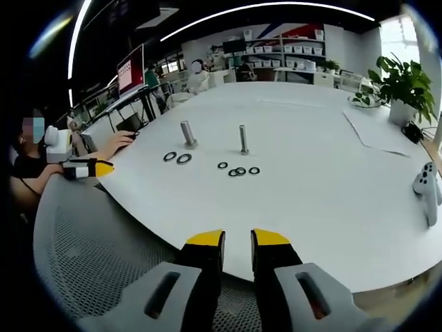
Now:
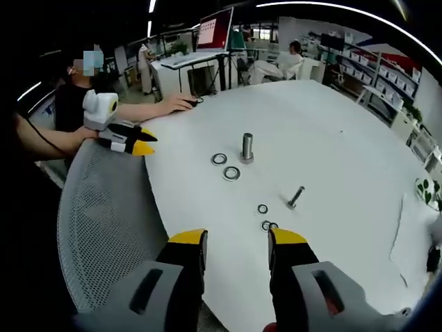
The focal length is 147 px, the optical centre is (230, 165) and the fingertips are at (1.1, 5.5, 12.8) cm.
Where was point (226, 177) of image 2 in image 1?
[180, 163]
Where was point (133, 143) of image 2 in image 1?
[94, 165]
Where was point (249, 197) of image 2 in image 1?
[207, 164]
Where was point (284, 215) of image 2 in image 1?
[243, 160]
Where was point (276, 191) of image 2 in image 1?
[227, 151]
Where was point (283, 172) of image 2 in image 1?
[226, 139]
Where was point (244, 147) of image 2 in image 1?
[185, 135]
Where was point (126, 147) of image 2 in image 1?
[88, 170]
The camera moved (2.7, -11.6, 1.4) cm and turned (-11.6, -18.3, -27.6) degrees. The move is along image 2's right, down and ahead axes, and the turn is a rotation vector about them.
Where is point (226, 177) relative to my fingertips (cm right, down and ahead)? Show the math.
In image 1: (180, 163)
Lens distortion: small
Without the rotation = (180, 163) rotated by (11.6, 18.3, 27.6) degrees = (240, 123)
Shift in y = 123 − 177 = -54 px
Pixels from centre = 123 − 165 = -42 px
Depth = (focal length × move down − pixels from centre × move ahead) / shift = (147 × (-11.6) − (-42) × 1.4) / (-54) = (-1705.2 − (-58.8)) / (-54) = -1646.4 / (-54) = 30.5 cm
Right of the camera = (x − centre x) × depth / focal length = (226 − 230) × 30.5 / 147 = -0.8 cm
Down from the camera = (y − centre y) × depth / focal length = (177 − 165) × 30.5 / 147 = 2.5 cm
From the fingertips = (right, down, depth) − fingertips = (-0.8, 2.5, 30.5) − (1.1, 5.5, 12.8) = (-1.9, -3.0, 17.7) cm
Would closing now pinch that exact spot? no
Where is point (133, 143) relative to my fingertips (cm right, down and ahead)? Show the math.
In image 1: (94, 165)
Lens distortion: too large to triangulate
Estimated depth ≈ 24.9 cm
Right of the camera ≈ -19.7 cm
Down from the camera ≈ -4.6 cm
From the fingertips = (right, down, depth) − fingertips = (-19.7, -4.6, 24.9) − (1.1, 5.5, 12.8) = (-20.8, -10.1, 12.1) cm
Would closing now pinch that exact spot? no
